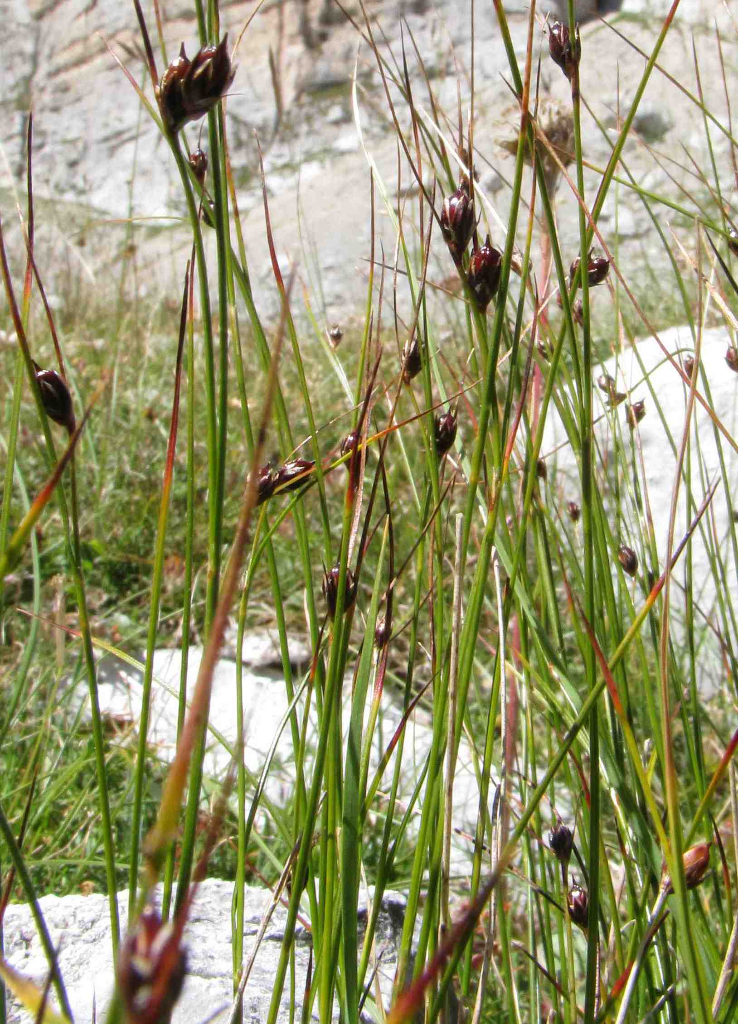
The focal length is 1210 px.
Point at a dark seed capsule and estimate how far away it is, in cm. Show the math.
Location: (194, 85)
Edge pixels: (163, 121), (226, 34)
Size in the image = √((226 - 163)² + (121 - 34)²) = 107 px
True size ≈ 1.0 cm
Distance = focal length × true size / size in the image = 1210 × 1.0 / 107 = 11.3 cm
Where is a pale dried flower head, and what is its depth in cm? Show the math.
Location: (546, 127)
Edge pixels: (502, 113), (573, 155)
Size in the image = √((573 - 502)² + (155 - 113)²) = 82 px
True size ≈ 1.3 cm
Distance = focal length × true size / size in the image = 1210 × 1.3 / 82 = 19.2 cm
